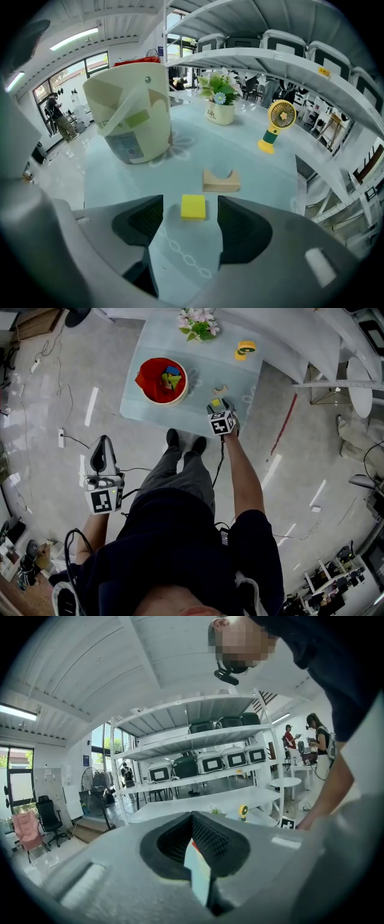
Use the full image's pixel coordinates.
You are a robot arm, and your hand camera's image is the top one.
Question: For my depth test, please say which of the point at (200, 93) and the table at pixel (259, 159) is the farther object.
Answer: the point at (200, 93)

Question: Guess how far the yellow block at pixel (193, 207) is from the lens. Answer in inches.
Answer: Estimated at 4.2 inches.

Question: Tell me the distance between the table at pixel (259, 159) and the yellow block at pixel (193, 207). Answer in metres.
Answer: Straight line: 0.203 metres.

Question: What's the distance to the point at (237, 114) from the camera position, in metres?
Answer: The point at (237, 114) sits about 0.452 metres away.

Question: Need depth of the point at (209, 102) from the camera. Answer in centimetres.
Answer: The camera is 32.5 centimetres from the point at (209, 102).

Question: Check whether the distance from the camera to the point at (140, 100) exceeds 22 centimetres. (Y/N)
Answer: N.

